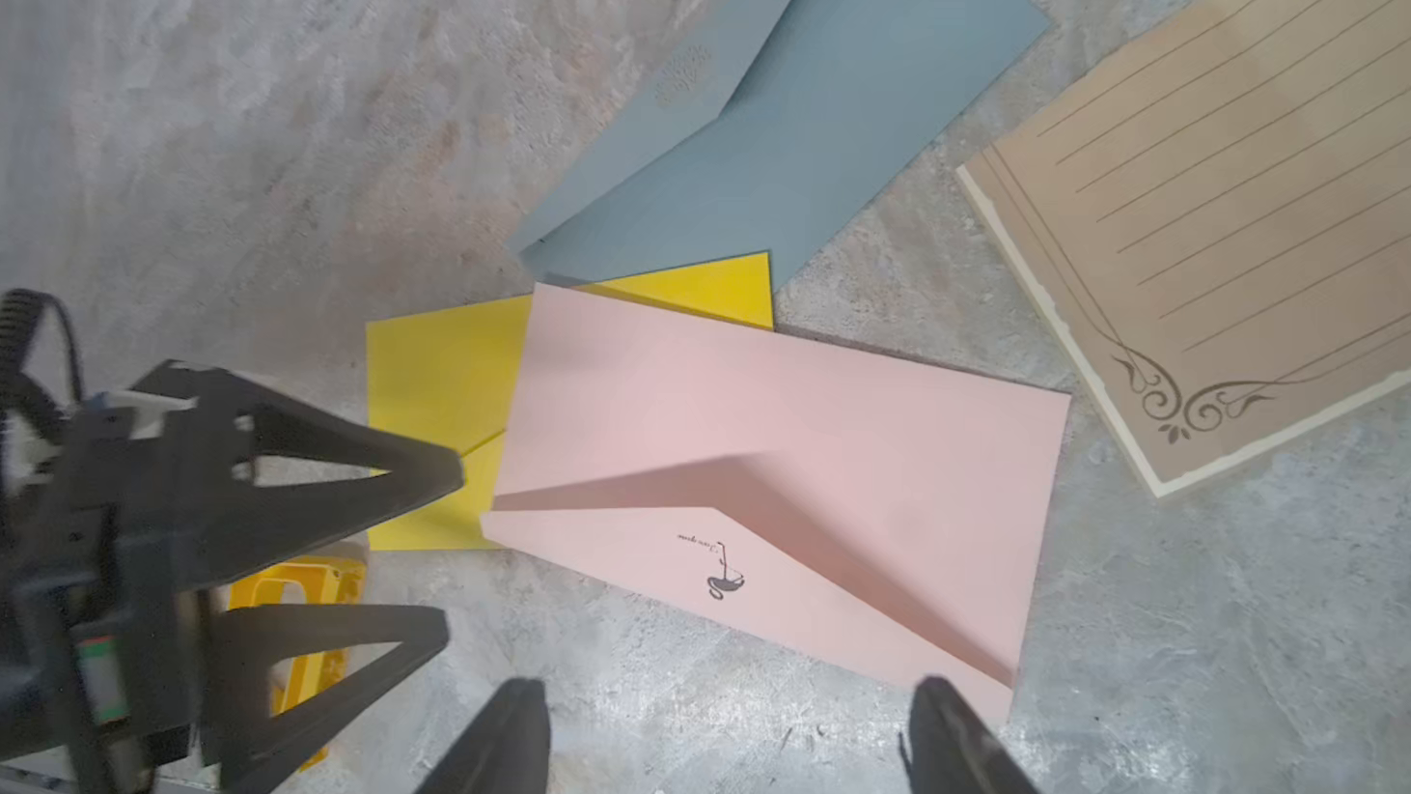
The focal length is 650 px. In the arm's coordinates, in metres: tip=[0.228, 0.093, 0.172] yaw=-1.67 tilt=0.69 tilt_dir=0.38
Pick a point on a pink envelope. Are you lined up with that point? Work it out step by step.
Pink envelope: at (776, 440)
Spot straight below the gripper: (877, 536)
Gap right in the picture ≈ -0.038 m
Gap up in the picture ≈ 0.032 m
Picture right, in the arm's axes = (cos(yaw), sin(yaw)) = (cos(-1.67), sin(-1.67)) = (-0.099, -0.995)
Picture up, in the arm's axes = (-sin(yaw), cos(yaw)) = (0.995, -0.099)
Move = gap right × picture right + gap up × picture up = -0.038 × (-0.099, -0.995) + 0.032 × (0.995, -0.099) = (0.036, 0.035) m
New position = tip + move = (0.228, 0.093) + (0.036, 0.035) = (0.264, 0.128) m
Length of the move = √(0.036² + 0.035²) = 0.050 m
Lined up (within 0.02 m)? 0.050 ≥ 0.02, so no
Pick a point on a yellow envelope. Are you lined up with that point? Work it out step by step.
Yellow envelope: at (432, 411)
Spot straight below the gripper: (877, 536)
Gap right in the picture ≈ -0.216 m
Gap up in the picture ≈ 0.045 m
Picture right, in the arm's axes = (cos(yaw), sin(yaw)) = (cos(-1.67), sin(-1.67)) = (-0.099, -0.995)
Picture up, in the arm's axes = (-sin(yaw), cos(yaw)) = (0.995, -0.099)
Move = gap right × picture right + gap up × picture up = -0.216 × (-0.099, -0.995) + 0.045 × (0.995, -0.099) = (0.066, 0.210) m
New position = tip + move = (0.228, 0.093) + (0.066, 0.210) = (0.294, 0.303) m
Length of the move = √(0.066² + 0.210²) = 0.220 m
Lined up (within 0.02 m)? 0.220 ≥ 0.02, so no
